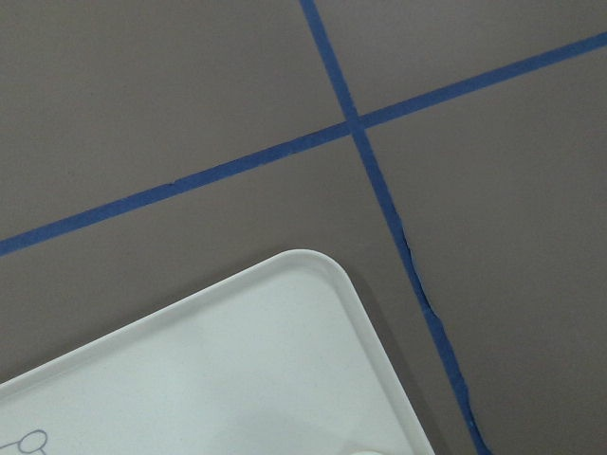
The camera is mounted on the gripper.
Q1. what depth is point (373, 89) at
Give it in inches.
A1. 12.2 in

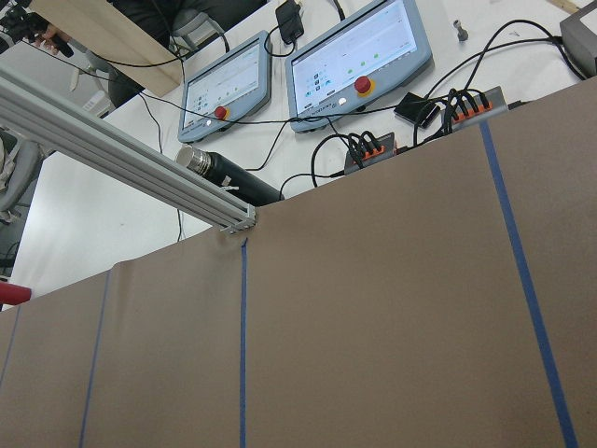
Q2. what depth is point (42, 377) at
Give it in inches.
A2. 37.3 in

